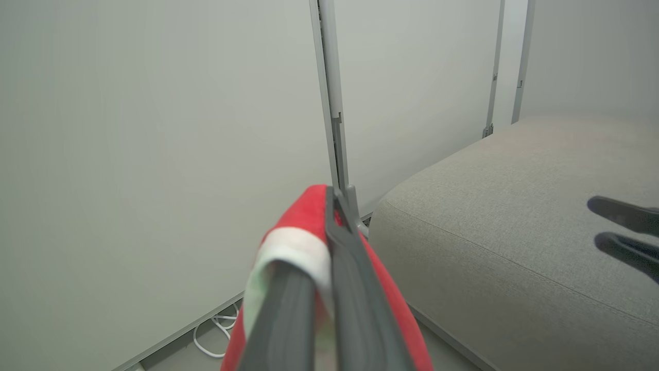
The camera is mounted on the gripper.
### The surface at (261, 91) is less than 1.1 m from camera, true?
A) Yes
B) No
A) Yes

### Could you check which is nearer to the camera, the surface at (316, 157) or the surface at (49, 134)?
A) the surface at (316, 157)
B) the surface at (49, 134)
B) the surface at (49, 134)

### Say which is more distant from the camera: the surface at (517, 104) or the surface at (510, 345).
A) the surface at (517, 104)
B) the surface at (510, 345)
A) the surface at (517, 104)

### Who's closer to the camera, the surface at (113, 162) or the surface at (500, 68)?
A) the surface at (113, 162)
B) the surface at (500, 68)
A) the surface at (113, 162)

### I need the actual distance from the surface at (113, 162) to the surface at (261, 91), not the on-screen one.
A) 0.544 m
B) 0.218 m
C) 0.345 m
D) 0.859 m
C) 0.345 m

